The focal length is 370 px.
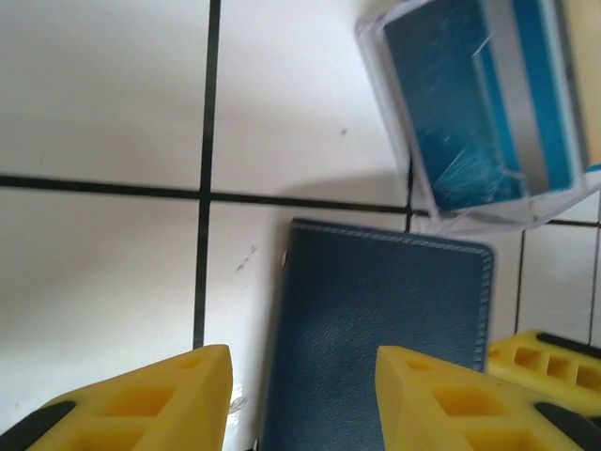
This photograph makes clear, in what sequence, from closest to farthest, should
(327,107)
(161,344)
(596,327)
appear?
(161,344) → (327,107) → (596,327)

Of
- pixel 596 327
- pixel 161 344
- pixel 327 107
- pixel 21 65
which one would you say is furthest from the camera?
pixel 596 327

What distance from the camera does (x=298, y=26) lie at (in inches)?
5.75

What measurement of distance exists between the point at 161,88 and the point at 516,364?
189 millimetres

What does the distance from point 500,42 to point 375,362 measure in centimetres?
12.6

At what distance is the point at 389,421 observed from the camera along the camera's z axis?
3.23 inches

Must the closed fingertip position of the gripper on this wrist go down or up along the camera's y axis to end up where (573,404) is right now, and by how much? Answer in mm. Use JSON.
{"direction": "down", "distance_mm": 40}

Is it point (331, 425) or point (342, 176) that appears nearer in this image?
point (331, 425)

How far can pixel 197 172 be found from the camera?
0.427ft

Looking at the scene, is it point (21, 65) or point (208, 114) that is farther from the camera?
point (208, 114)

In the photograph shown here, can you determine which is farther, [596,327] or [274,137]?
[596,327]

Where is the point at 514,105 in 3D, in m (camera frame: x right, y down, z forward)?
(0.083, -0.047, 0.143)

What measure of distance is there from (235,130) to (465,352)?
0.376 ft

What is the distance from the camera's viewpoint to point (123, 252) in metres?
0.120

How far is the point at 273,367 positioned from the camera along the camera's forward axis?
141mm

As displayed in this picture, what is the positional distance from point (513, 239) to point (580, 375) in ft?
0.279

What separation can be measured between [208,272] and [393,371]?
0.078 meters

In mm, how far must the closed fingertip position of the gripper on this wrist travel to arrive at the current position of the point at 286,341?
46

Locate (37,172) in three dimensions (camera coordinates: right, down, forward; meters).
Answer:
(-0.076, -0.016, 0.107)

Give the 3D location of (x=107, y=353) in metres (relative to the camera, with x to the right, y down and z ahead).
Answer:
(-0.062, 0.041, 0.119)

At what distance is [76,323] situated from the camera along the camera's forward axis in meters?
0.114

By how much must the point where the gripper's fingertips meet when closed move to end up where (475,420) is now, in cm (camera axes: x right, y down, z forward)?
(2.7, -0.3, -3.5)

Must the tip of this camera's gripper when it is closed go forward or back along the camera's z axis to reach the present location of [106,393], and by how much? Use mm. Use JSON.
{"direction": "back", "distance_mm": 26}

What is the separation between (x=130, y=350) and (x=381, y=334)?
86 mm

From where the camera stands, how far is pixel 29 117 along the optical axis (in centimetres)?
10.6

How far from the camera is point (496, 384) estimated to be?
2.74 inches

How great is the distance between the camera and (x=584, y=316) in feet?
0.905
